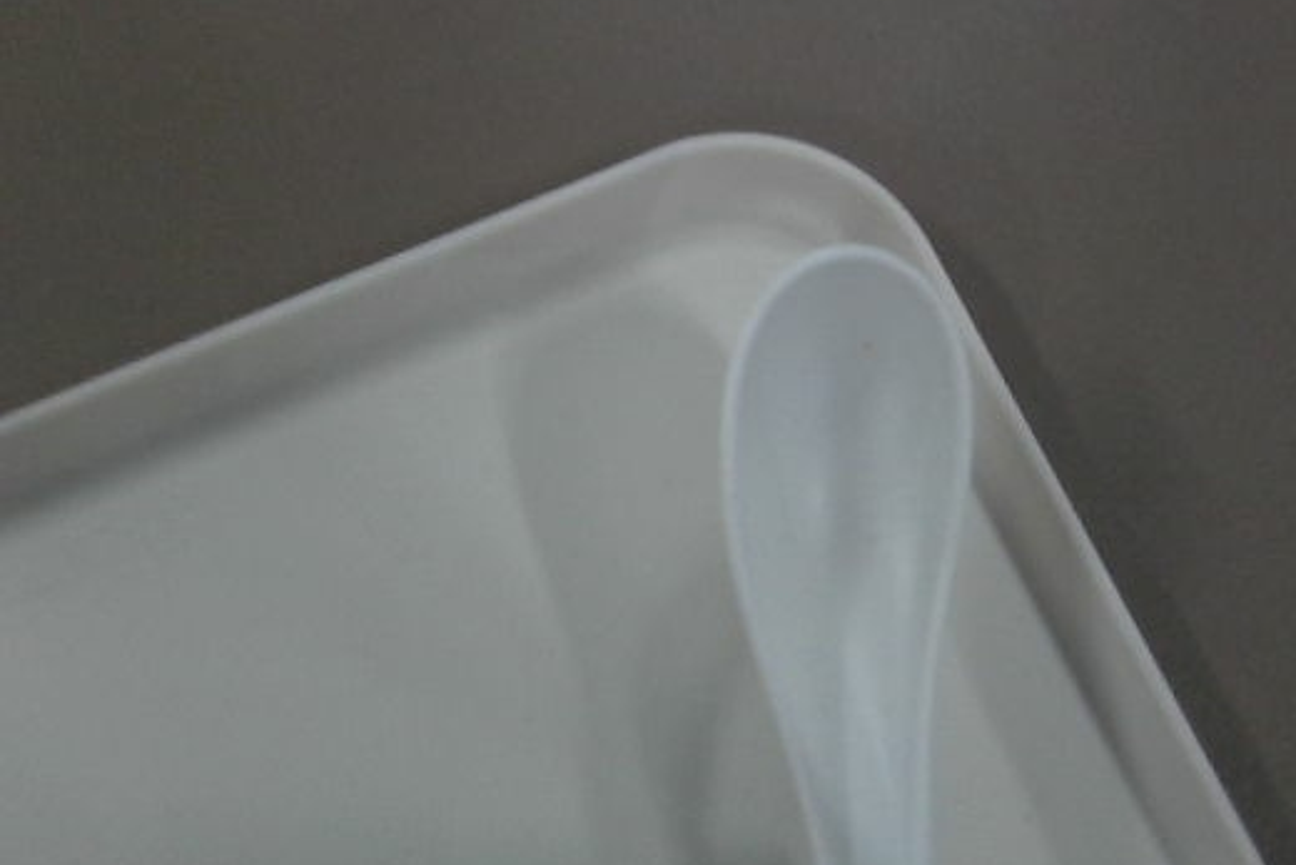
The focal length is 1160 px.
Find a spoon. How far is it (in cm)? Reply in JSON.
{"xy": [853, 512], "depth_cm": 18.5}
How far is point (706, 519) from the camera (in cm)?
18.9
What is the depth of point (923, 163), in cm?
21.1
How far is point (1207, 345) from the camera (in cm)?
20.7
